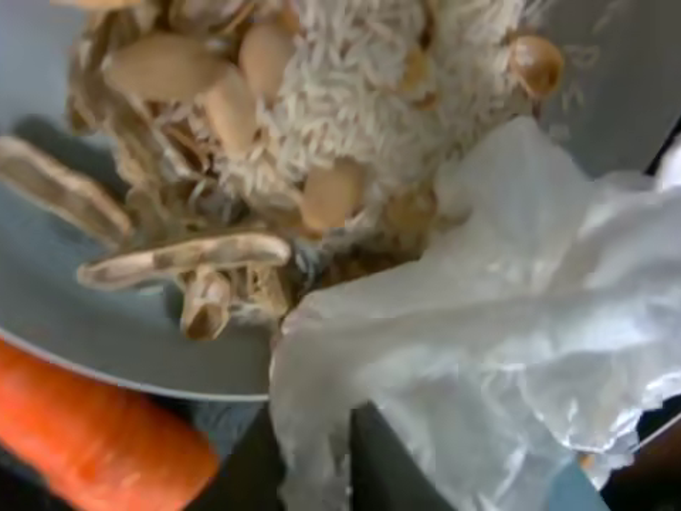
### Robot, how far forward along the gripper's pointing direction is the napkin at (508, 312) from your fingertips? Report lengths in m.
0.009 m

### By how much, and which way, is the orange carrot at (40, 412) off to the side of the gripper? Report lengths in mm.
75 mm left

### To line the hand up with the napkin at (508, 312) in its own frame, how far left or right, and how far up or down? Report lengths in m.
0.039 m right, then 0.021 m up

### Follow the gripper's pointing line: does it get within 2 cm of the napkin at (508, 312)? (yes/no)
no

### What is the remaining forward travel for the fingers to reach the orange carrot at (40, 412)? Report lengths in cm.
2.1 cm

